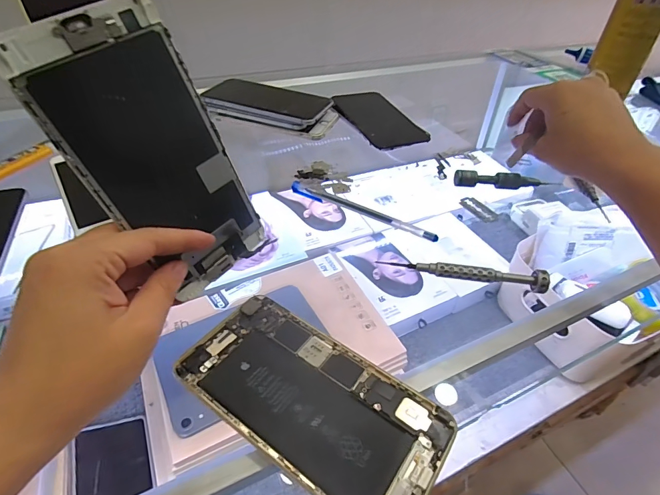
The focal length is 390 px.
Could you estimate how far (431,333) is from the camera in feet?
1.90

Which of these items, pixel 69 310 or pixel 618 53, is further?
pixel 618 53

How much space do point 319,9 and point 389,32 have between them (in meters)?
0.40

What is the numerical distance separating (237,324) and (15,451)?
125 millimetres

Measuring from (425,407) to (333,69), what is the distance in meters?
2.21

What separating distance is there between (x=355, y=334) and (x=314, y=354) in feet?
0.85

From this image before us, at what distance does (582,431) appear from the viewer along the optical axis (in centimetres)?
103.6

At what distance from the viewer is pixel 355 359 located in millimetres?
244

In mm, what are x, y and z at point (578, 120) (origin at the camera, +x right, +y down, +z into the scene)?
(188, -96, 283)

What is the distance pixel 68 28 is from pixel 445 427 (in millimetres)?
267

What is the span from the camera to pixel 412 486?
7.51 inches

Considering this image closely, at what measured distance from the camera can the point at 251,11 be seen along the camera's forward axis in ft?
6.49

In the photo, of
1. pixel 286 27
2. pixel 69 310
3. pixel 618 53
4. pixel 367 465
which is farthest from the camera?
pixel 286 27

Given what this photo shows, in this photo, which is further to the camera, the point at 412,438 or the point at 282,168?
the point at 282,168

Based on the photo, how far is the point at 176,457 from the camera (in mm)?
392

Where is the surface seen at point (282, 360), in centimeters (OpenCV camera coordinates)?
(-2.9, 7.1, 24.3)

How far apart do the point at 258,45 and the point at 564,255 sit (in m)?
2.00

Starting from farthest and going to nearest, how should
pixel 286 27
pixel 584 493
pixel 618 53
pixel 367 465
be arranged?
pixel 286 27 → pixel 584 493 → pixel 618 53 → pixel 367 465

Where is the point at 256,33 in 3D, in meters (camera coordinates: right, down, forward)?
(-0.385, -1.127, 2.059)

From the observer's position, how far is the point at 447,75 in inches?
76.79

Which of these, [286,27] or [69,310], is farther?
[286,27]

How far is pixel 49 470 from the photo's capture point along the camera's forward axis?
396 millimetres

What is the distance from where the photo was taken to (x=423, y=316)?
57.9 cm
